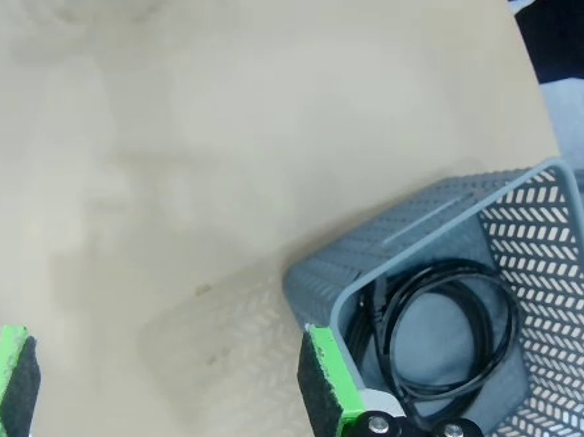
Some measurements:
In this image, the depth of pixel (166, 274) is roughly 0.347 metres.
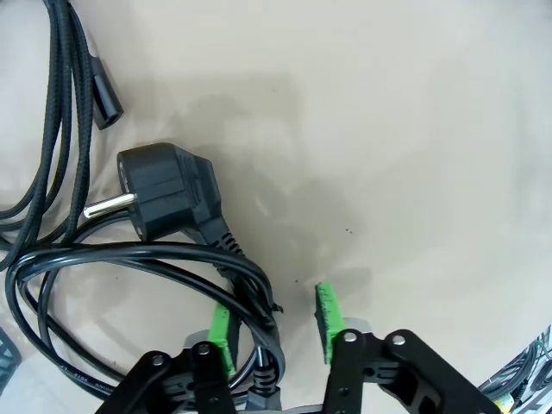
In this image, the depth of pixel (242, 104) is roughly 0.126 metres.
